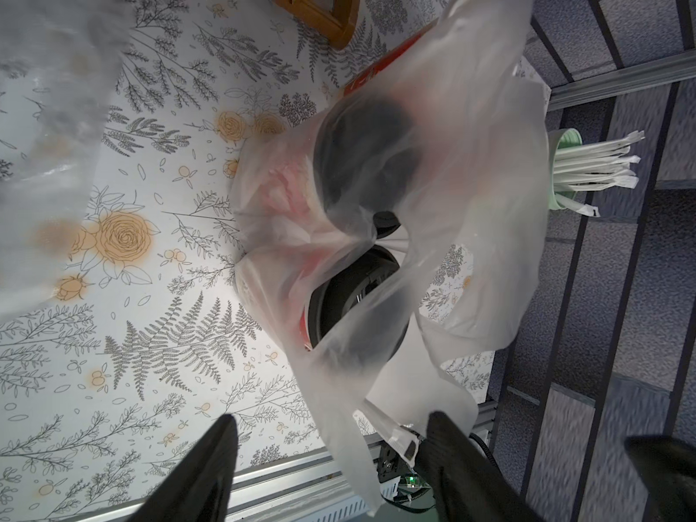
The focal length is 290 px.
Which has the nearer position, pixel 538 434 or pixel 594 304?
pixel 594 304

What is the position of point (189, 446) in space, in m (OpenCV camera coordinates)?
(-0.175, 0.191, 0.312)

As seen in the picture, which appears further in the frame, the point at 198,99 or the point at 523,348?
the point at 523,348

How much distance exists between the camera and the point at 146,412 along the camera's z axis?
0.921ft

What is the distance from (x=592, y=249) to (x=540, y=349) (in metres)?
0.238

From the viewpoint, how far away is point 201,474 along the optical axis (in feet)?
0.221

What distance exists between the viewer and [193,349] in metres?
0.300

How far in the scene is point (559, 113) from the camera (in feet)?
2.509

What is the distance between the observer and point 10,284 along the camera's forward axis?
0.209 meters

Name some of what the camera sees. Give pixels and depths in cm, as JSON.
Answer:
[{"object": "table", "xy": [42, 384], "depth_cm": 22.8}]

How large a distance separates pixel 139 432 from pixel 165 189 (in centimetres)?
22.7

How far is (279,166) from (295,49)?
0.201m

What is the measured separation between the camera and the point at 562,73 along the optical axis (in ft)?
2.269

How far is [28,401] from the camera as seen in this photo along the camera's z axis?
22.4 centimetres

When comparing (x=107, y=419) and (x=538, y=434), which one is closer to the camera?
(x=107, y=419)

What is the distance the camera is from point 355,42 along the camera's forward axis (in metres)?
0.369

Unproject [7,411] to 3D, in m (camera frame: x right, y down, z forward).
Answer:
(-0.275, 0.113, 0.217)

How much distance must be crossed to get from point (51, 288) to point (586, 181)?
2.103 feet
